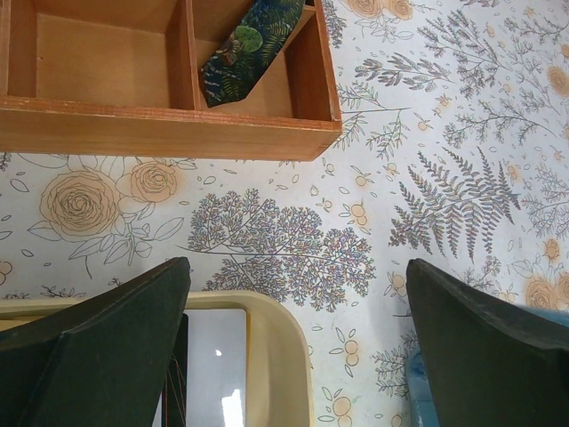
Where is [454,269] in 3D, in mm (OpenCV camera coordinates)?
(136, 44, 297)

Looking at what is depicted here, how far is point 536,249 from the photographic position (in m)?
0.337

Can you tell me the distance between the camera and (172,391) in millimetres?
195

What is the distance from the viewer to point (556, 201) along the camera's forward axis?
1.193 ft

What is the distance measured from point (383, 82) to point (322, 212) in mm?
136

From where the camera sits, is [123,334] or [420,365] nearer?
[123,334]

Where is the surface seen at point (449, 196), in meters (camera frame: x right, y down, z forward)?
(0.139, -0.015, 0.315)

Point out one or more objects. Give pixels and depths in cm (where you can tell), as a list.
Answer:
- yellow oval tray (280,356): 21.4 cm
- patterned tie (246,44)
- white credit card (214,364): 20.6 cm

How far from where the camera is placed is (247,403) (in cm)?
21.9

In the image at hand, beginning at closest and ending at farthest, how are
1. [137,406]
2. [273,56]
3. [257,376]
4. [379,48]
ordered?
[137,406] < [257,376] < [273,56] < [379,48]

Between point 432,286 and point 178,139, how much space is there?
0.527 feet

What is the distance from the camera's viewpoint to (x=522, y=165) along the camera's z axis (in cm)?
35.9

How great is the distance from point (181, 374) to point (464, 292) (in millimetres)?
153

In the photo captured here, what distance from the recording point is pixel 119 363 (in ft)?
0.310

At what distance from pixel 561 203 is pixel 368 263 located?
24.2 cm

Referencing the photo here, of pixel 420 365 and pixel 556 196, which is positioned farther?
pixel 556 196

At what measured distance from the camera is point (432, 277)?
0.389 feet

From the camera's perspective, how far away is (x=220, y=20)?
0.811ft
